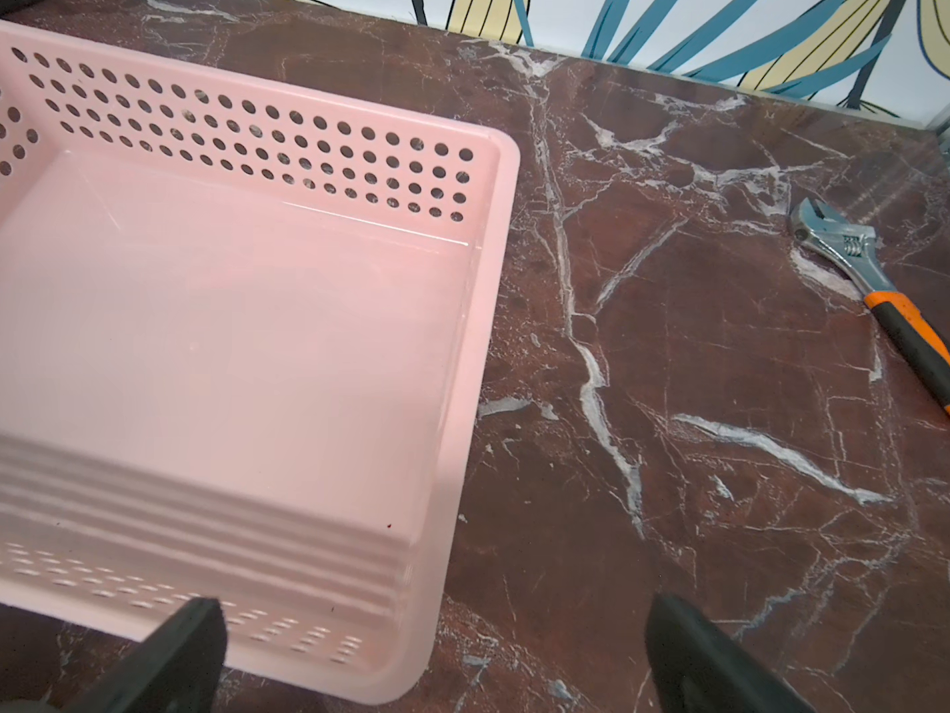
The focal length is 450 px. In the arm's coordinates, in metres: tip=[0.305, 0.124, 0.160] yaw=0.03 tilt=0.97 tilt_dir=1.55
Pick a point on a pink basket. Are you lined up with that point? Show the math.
Pink basket: at (149, 337)
Going straight down, the gripper lands at: (421, 623)
Offset right in the picture ≈ -0.167 m
Offset up in the picture ≈ 0.143 m
Picture right, in the arm's axes = (cos(yaw), sin(yaw)) = (cos(0.03), sin(0.03)) = (1.000, 0.030)
Picture up, in the arm's axes = (-sin(yaw), cos(yaw)) = (-0.030, 1.000)
Move = offset right × picture right + offset up × picture up = -0.167 × (1.000, 0.030) + 0.143 × (-0.030, 1.000) = (-0.171, 0.138) m
Target = tip + move = (0.305, 0.124) + (-0.171, 0.138) = (0.134, 0.262) m
Length of the move = √((-0.171)² + 0.138²) = 0.220 m
Lined up (within 0.02 m)? 0.220 ≥ 0.02, so no
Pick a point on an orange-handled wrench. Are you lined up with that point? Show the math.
Orange-handled wrench: at (825, 233)
Going straight down, the gripper lands at: (421, 623)
Offset right in the picture ≈ 0.299 m
Offset up in the picture ≈ 0.242 m
Picture right, in the arm's axes = (cos(yaw), sin(yaw)) = (cos(0.03), sin(0.03)) = (1.000, 0.030)
Picture up, in the arm's axes = (-sin(yaw), cos(yaw)) = (-0.030, 1.000)
Move = offset right × picture right + offset up × picture up = 0.299 × (1.000, 0.030) + 0.242 × (-0.030, 1.000) = (0.292, 0.251) m
Target = tip + move = (0.305, 0.124) + (0.292, 0.251) = (0.597, 0.375) m
Length of the move = √(0.292² + 0.251²) = 0.385 m
Lined up (within 0.02 m)? 0.385 ≥ 0.02, so no
